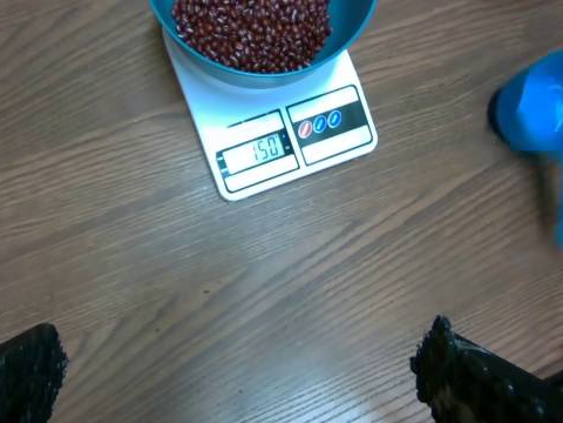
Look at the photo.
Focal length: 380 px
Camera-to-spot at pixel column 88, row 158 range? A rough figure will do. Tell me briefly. Depth: 33 centimeters.
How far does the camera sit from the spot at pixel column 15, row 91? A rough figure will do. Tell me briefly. About 32 centimeters.
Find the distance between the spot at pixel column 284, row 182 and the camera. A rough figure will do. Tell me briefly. Maybe 35 centimeters.
